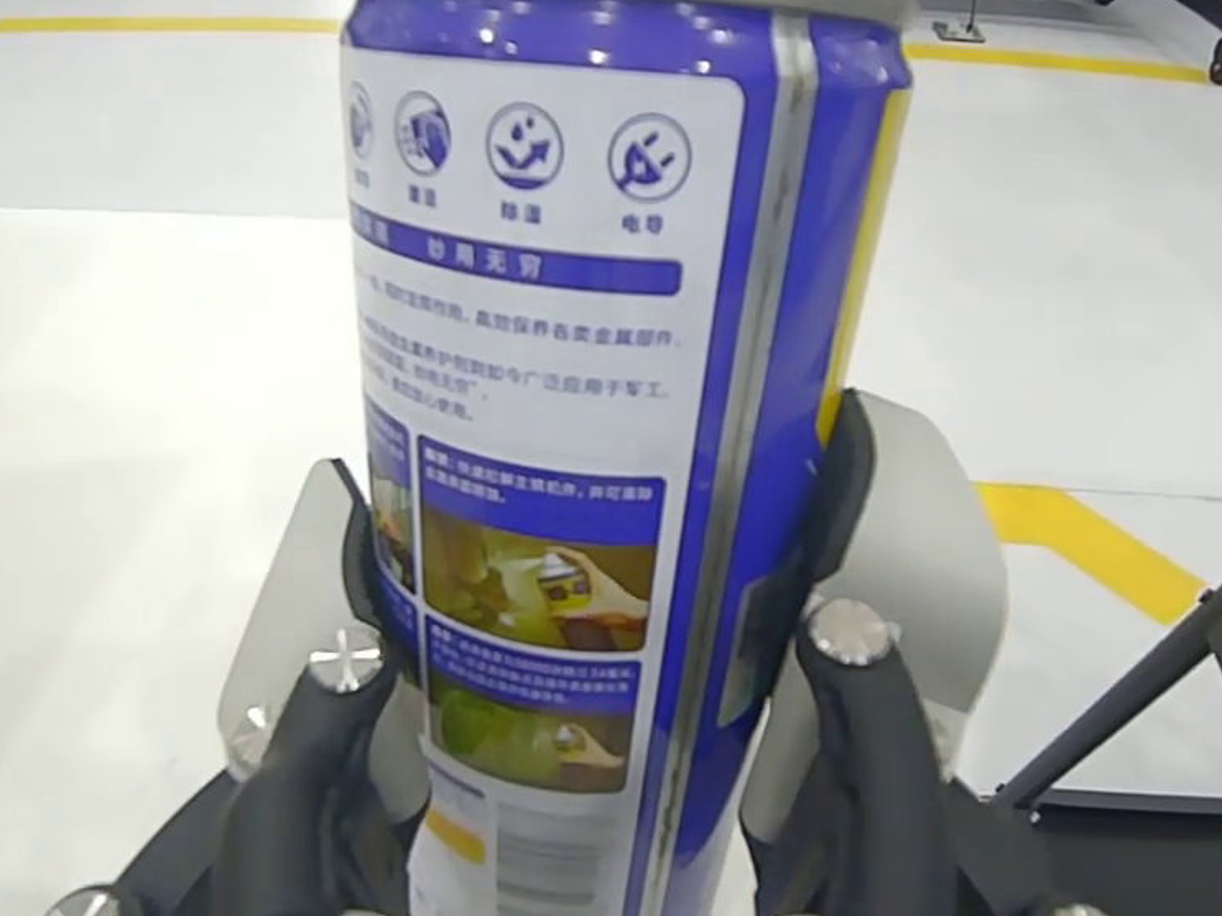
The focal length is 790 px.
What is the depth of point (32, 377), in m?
0.276
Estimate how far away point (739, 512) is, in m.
0.088
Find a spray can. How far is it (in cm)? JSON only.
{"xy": [625, 79], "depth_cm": 6.4}
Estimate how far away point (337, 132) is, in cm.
170.4
